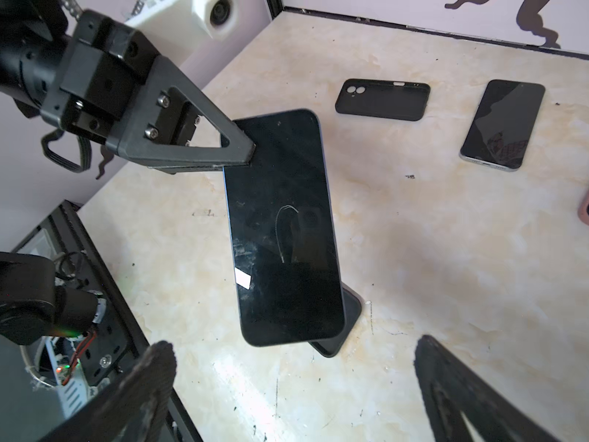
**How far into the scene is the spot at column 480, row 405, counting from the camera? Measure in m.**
It's roughly 0.065 meters from the lens.

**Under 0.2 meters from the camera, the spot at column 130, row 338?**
No.

